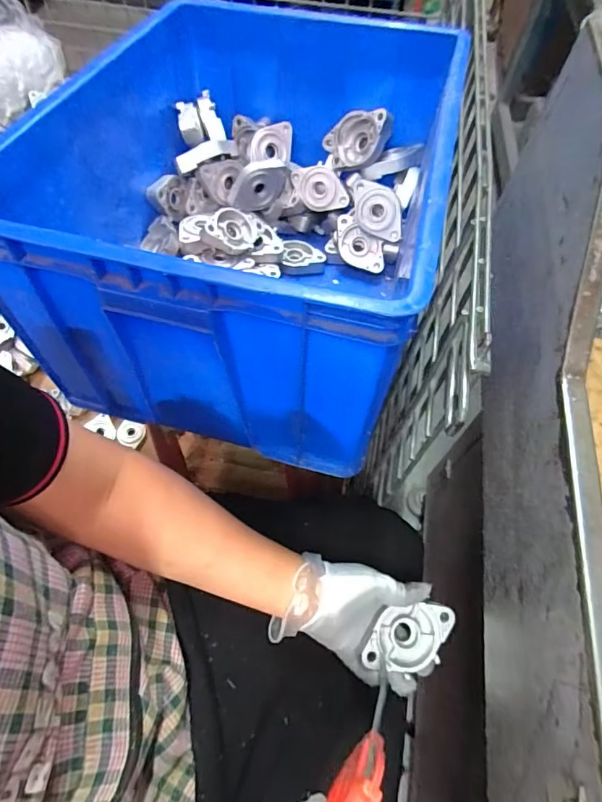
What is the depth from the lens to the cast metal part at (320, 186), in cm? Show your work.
Edge pixels: (294, 192), (347, 192)
True size across the line of sight ≈ 8.3 cm
Apparent size = 347 − 294 = 53 px
Focal length ≈ 460 px
Depth = focal length × true size / apparent size = 460 × 8.3 / 53 = 72.0 cm
